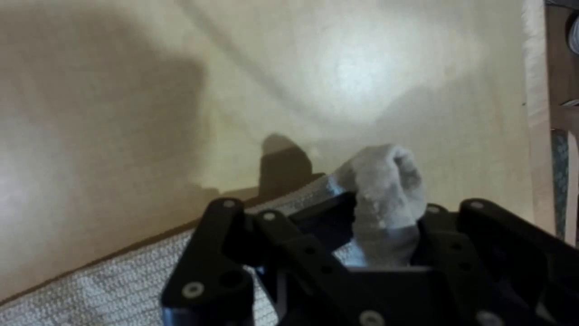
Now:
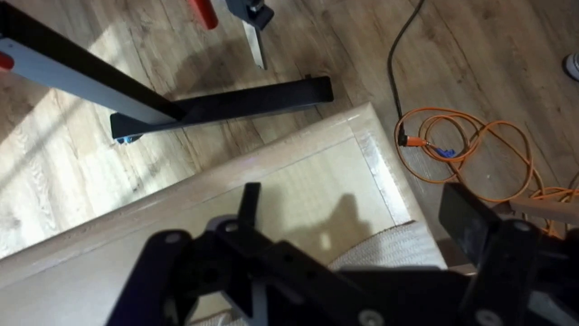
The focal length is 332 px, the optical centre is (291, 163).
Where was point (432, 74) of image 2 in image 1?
out of view
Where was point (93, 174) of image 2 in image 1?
out of view
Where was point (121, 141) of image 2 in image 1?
out of view
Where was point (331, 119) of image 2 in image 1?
out of view
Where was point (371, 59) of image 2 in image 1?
out of view
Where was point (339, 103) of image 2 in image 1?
out of view
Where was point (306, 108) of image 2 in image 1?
out of view
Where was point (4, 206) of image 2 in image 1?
out of view
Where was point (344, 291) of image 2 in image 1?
on the gripper
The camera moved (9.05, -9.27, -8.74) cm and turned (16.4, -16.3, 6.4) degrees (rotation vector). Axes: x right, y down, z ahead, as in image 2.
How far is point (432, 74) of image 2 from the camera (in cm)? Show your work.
In image 1: out of view, so can't triangulate
Estimated depth ≈ 102.8 cm
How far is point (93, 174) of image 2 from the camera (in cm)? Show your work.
In image 1: out of view, so can't triangulate
Estimated depth ≈ 107.8 cm
